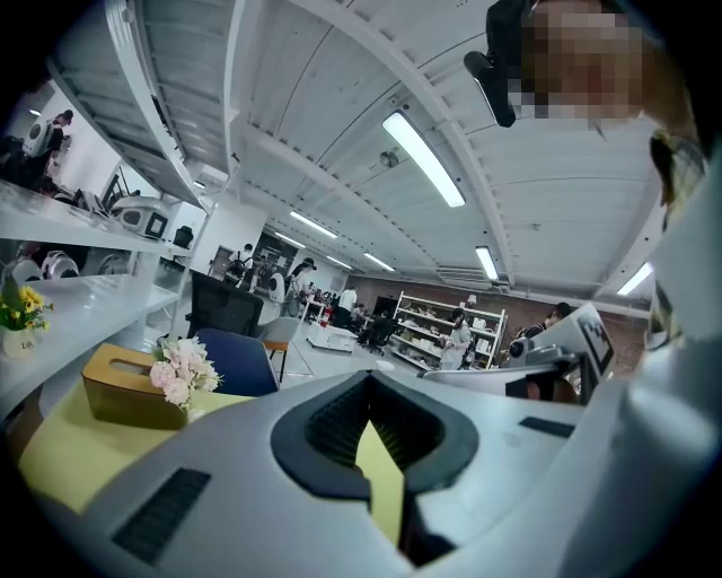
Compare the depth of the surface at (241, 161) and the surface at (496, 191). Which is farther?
The surface at (241, 161).

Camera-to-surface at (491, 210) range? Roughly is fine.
6 feet.

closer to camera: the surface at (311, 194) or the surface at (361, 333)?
The surface at (311, 194).

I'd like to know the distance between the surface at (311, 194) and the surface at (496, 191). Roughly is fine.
11 feet.

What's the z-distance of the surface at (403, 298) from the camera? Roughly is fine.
17 feet.

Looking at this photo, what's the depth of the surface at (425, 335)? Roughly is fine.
15 feet.

